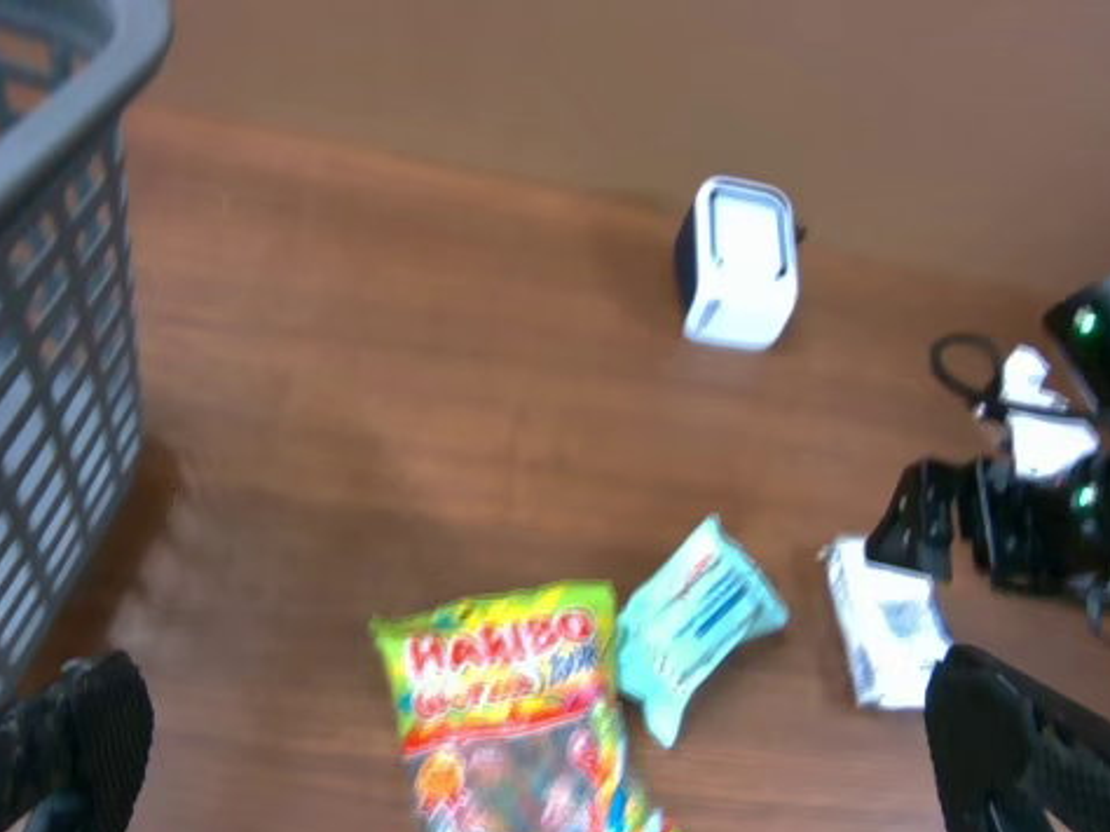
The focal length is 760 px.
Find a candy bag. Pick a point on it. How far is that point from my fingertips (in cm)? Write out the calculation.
Where the fingertips would meet: at (535, 691), depth ≈ 9.5 cm
Candy bag: at (502, 657), depth ≈ 41.3 cm
Forward = object depth - fingertip depth = 41.3 - 9.5 = 31.8 cm
Right of the fingertips ≈ -2.1 cm
Down from the fingertips ≈ 9.4 cm
Distance = √(forward² + right² + down²) = √(31.8² + (-2.1)² + 9.4²) = 33.2 cm
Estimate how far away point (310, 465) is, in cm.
50.5
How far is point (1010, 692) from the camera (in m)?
0.080
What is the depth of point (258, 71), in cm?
66.2
